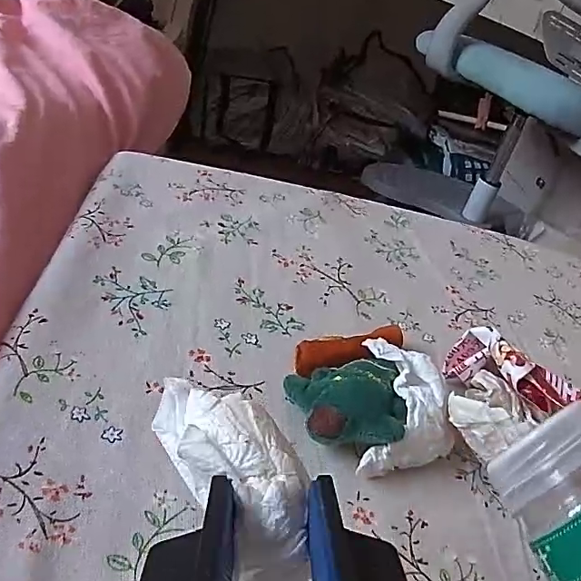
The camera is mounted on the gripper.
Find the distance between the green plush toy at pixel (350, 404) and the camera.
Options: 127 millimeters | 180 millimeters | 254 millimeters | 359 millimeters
254 millimeters

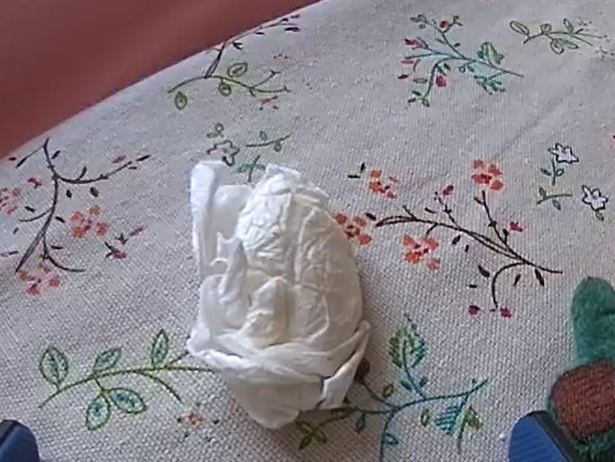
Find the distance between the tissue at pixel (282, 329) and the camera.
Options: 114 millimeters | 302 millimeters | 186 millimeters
114 millimeters

